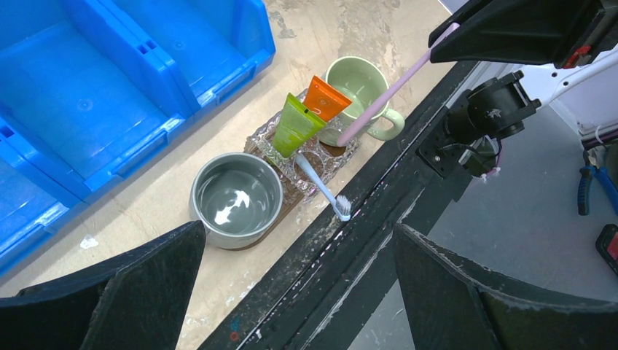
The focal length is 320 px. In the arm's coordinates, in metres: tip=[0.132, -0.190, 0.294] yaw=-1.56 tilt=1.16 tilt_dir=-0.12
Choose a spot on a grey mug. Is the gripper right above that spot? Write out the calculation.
Grey mug: pixel (236, 200)
Going straight down, the gripper lands at: (241, 257)
Offset right in the picture ≈ -0.014 m
Offset up in the picture ≈ 0.067 m
Picture right, in the arm's axes = (cos(yaw), sin(yaw)) = (cos(-1.56), sin(-1.56)) = (0.011, -1.000)
Picture up, in the arm's axes = (-sin(yaw), cos(yaw)) = (1.000, 0.011)
Move = offset right × picture right + offset up × picture up = -0.014 × (0.011, -1.000) + 0.067 × (1.000, 0.011) = (0.067, 0.015) m
Goal = tip + move = (0.132, -0.190) + (0.067, 0.015) = (0.199, -0.175) m
Distance to move = √(0.067² + 0.015²) = 0.069 m
Lined up (within 0.02 m)? 0.069 ≥ 0.02, so no
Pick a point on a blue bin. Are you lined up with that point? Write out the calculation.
Blue bin: pixel (109, 80)
Going straight down, the gripper lands at: (241, 257)
Offset right in the picture ≈ -0.191 m
Offset up in the picture ≈ 0.224 m
Picture right, in the arm's axes = (cos(yaw), sin(yaw)) = (cos(-1.56), sin(-1.56)) = (0.011, -1.000)
Picture up, in the arm's axes = (-sin(yaw), cos(yaw)) = (1.000, 0.011)
Move = offset right × picture right + offset up × picture up = -0.191 × (0.011, -1.000) + 0.224 × (1.000, 0.011) = (0.222, 0.193) m
Goal = tip + move = (0.132, -0.190) + (0.222, 0.193) = (0.354, 0.003) m
Distance to move = √(0.222² + 0.193²) = 0.294 m
Lined up (within 0.02 m)? 0.294 ≥ 0.02, so no
